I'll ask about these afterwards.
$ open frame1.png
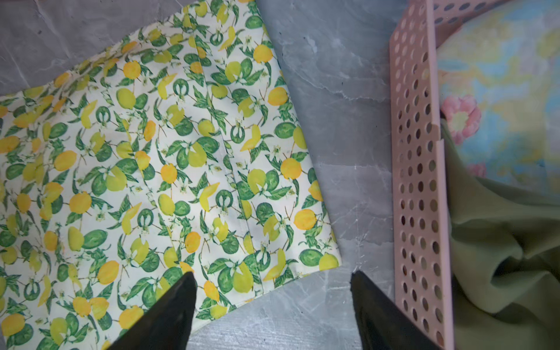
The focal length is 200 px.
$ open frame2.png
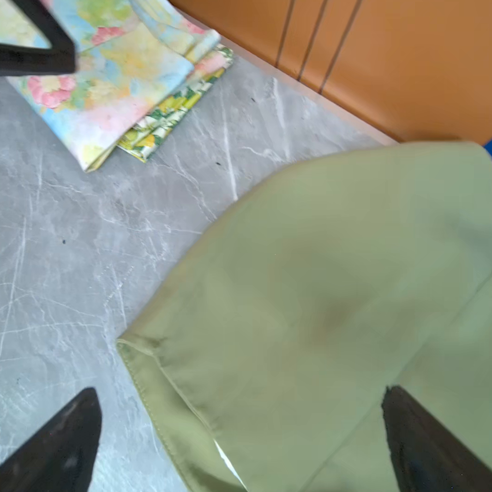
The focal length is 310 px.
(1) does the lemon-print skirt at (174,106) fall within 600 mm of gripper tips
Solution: Yes
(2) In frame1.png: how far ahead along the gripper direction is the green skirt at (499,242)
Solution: The green skirt at (499,242): 35 mm.
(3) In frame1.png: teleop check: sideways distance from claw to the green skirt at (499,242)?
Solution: 155 mm to the right to line up with the green skirt at (499,242).
